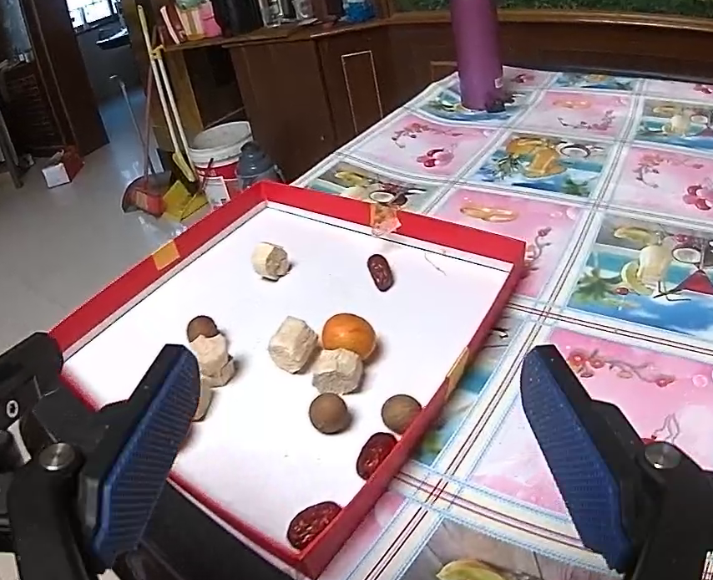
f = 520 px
Judging from the image, how far is the point at (13,176) from the point at (320,43) in millimeters? No need to be exact. Just the number.

2856

How far apart, point to point, are the point at (146,106) and the point at (693,346) in millimeters? No need to be exact. Just the number.

2356

Which is farther out, the point at (146,106) or the point at (693,346)?

point at (146,106)

Is the point at (277,353) less than 200 millimetres from the camera?

No

